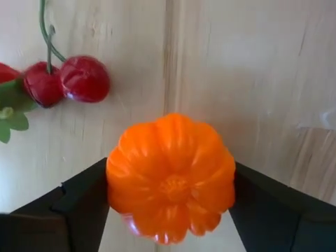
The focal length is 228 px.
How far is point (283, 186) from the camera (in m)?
0.075
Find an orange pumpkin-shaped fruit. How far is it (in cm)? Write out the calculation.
Pixel: (170, 175)
Opposite edges: (107, 198), (234, 159)
Apparent span = √((234 − 107)² + (198 − 159)²) = 133 px
True span ≈ 5.2 cm
Depth = focal length × true span ÷ apparent span = 228 × 5.2 ÷ 133 = 8.9 cm
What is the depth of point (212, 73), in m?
0.109
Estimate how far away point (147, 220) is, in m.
0.086
